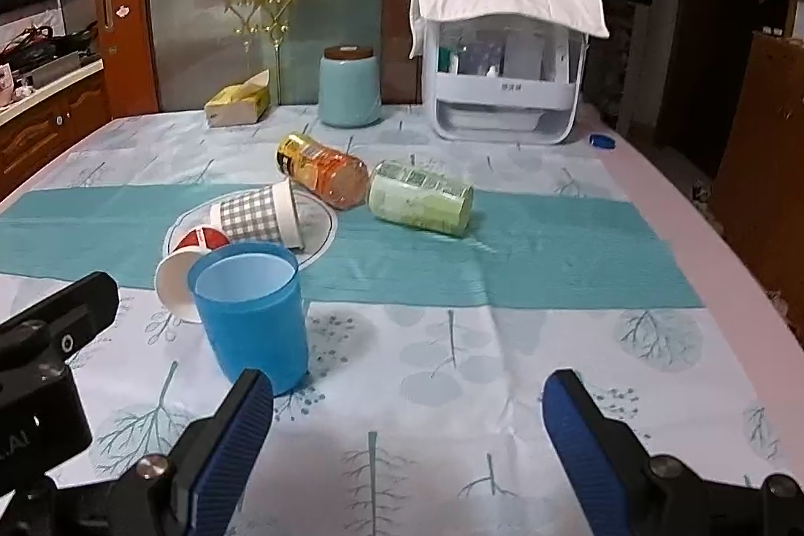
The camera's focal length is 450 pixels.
Q1. Which side border of the image, right or left, has more space between it and the blue plastic cup?
A1. Right.

Q2. To stretch a string straight from the camera to one object, which needs the longer string, the blue plastic cup or the teal jar?
A2. The teal jar.

Q3. If the frame were rotated by one half-turn, where would the blue plastic cup sit relative to the green labelled bottle at column 407, row 196, left or right?
A3. Right.

Q4. Suppose the teal jar and the green labelled bottle at column 407, row 196 were aligned directly in front of the lens, one behind the other. Which would be hidden, the green labelled bottle at column 407, row 196 or the teal jar?
A4. The teal jar.

Q5. Raising the minimum range of a depth filter until one of the blue plastic cup or the green labelled bottle at column 407, row 196 is dropped, which goes first?
A5. The blue plastic cup.

